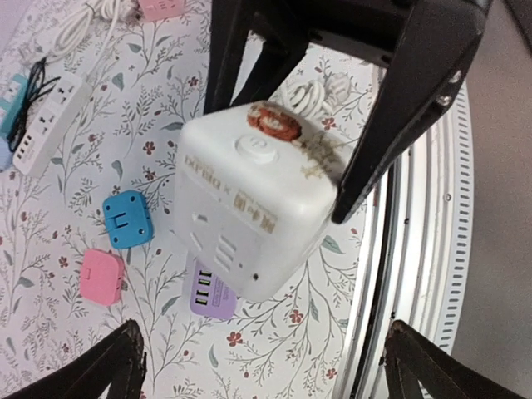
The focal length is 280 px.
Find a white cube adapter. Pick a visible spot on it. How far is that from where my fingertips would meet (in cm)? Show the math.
Where the fingertips would meet: at (264, 341), depth ≈ 9.3 cm
White cube adapter: at (249, 207), depth ≈ 8.5 cm
Ahead = object depth - fingertip depth = 8.5 - 9.3 = -0.8 cm
Right of the fingertips ≈ -0.4 cm
Down from the fingertips ≈ -4.9 cm
Total distance = √(ahead² + right² + down²) = √((-0.8)² + (-0.4)² + (-4.9)²) = 5.0 cm
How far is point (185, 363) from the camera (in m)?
0.298
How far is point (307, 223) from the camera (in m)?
0.081
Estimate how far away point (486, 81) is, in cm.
36.1
